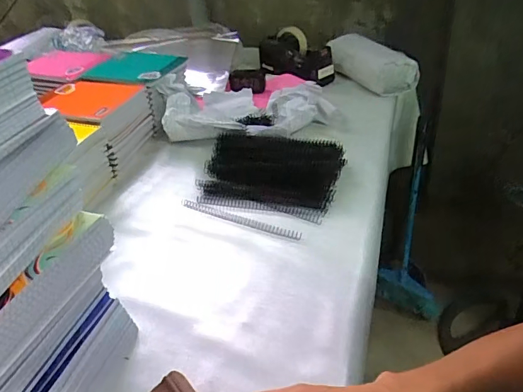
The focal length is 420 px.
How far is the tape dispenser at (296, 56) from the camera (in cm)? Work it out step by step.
Opposite edges: (259, 46), (333, 65)
Real size ≈ 19.2 cm
Size in pixels = √((333 - 259)² + (65 - 46)²) = 76 px
Distance from the camera = focal length × real size / size in pixels = 420 × 19.2 / 76 = 106.1 cm
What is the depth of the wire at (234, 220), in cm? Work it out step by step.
Opposite edges: (182, 202), (301, 238)
Real size ≈ 19.6 cm
Size in pixels = √((301 - 182)² + (238 - 202)²) = 124 px
Distance from the camera = focal length × real size / size in pixels = 420 × 19.6 / 124 = 66.4 cm
